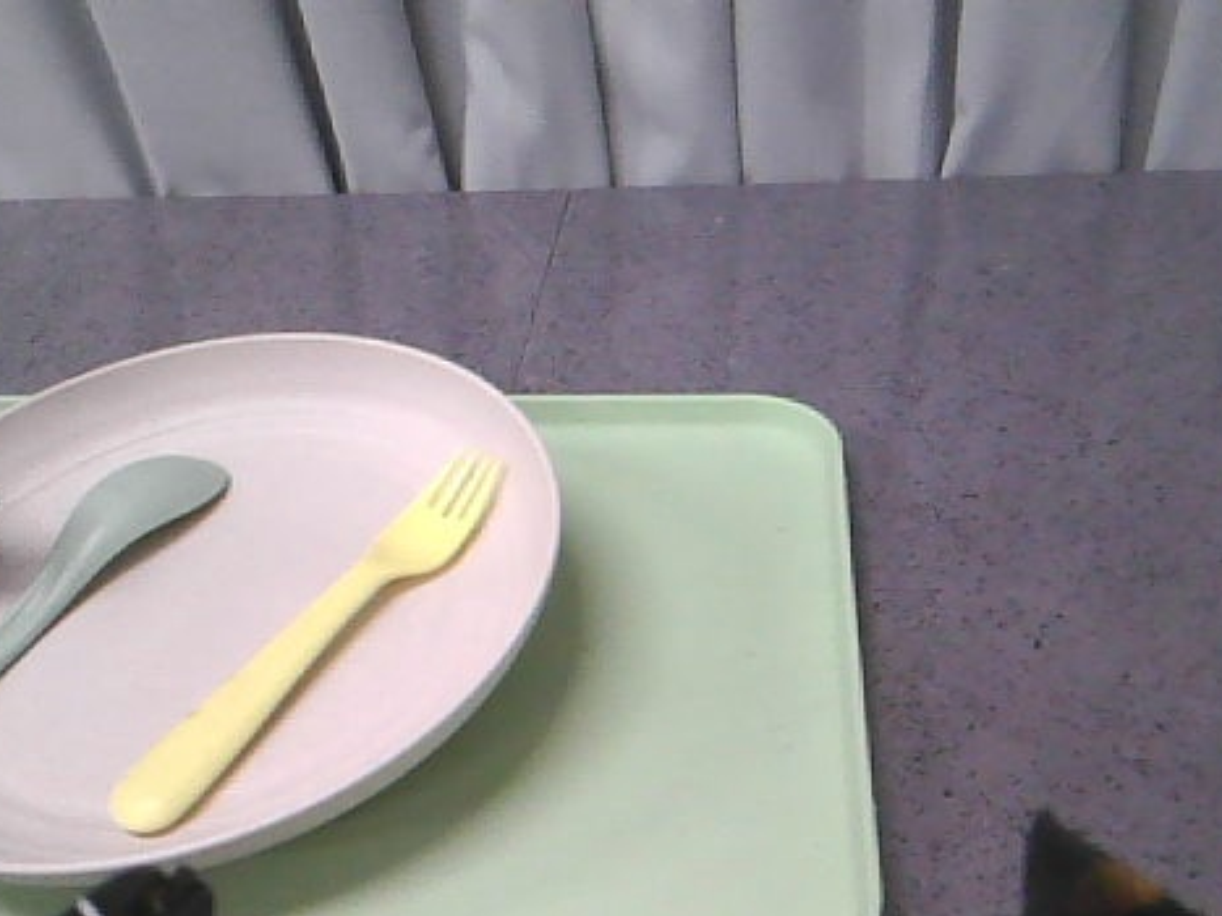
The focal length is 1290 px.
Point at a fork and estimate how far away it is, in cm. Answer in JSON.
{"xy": [166, 783], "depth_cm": 36.5}
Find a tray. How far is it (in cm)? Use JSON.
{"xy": [637, 838], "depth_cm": 34.2}
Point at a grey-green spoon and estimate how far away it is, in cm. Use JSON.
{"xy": [145, 495], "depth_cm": 45.6}
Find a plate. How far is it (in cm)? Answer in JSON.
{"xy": [331, 430], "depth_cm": 47.6}
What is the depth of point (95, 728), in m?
0.387
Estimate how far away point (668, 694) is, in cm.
38.4
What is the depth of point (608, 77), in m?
0.670
